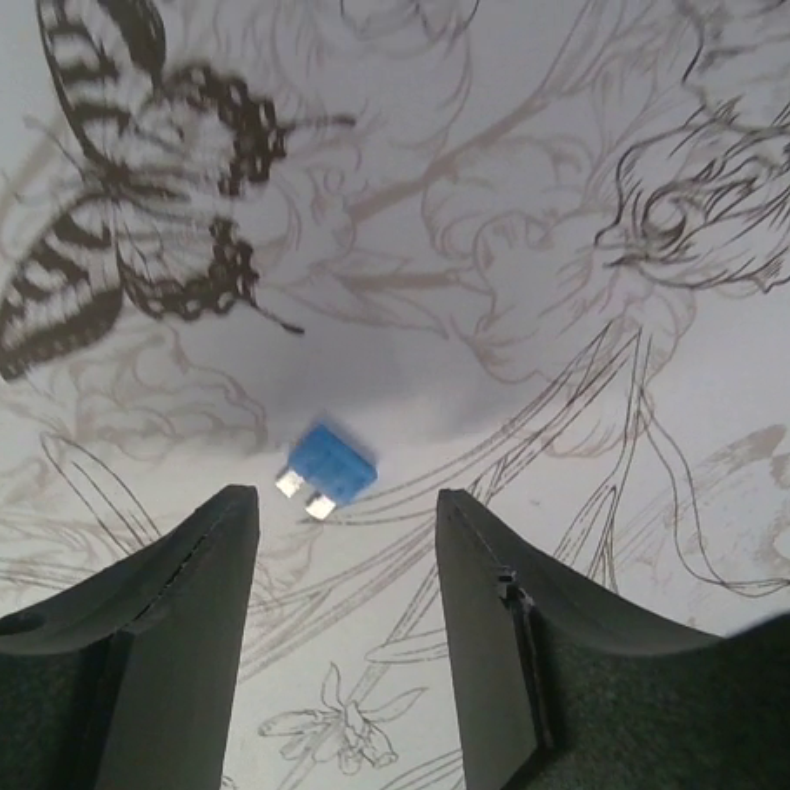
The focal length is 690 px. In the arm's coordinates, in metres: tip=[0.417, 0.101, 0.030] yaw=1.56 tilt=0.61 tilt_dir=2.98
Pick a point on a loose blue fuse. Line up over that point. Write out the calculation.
Loose blue fuse: pixel (326, 472)
Going straight down, the gripper lands at: (326, 478)
Gap right in the image: about 0.000 m
Gap up in the image: about 0.001 m
Image right, in the arm's axes = (cos(yaw), sin(yaw)) = (cos(1.56), sin(1.56)) = (0.011, 1.000)
Image up, in the arm's axes = (-sin(yaw), cos(yaw)) = (-1.000, 0.011)
Move = gap right * image right + gap up * image up = 0.000 * (0.011, 1.000) + 0.001 * (-1.000, 0.011) = (-0.001, 0.000) m
New position = tip + move = (0.417, 0.101) + (-0.001, 0.000) = (0.416, 0.101) m
Length of the move = sqrt((-0.001)^2 + 0.000^2) = 0.001 m
Lined up to begin with (within 0.02 m)? 0.001 < 0.02, so yes
